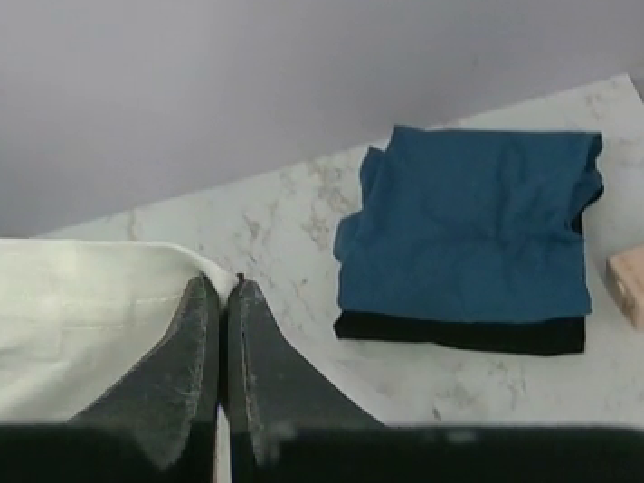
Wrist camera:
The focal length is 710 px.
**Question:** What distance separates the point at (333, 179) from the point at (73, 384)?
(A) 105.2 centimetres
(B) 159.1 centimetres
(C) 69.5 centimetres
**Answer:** (C)

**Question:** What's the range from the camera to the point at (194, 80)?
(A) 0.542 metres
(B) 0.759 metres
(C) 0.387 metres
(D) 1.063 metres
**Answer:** (B)

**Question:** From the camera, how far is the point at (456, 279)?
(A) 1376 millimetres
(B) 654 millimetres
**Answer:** (B)

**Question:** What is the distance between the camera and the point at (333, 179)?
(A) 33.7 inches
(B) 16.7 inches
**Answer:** (A)

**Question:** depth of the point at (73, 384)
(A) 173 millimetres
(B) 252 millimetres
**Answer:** (A)

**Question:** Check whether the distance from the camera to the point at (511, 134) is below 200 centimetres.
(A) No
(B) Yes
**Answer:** (B)

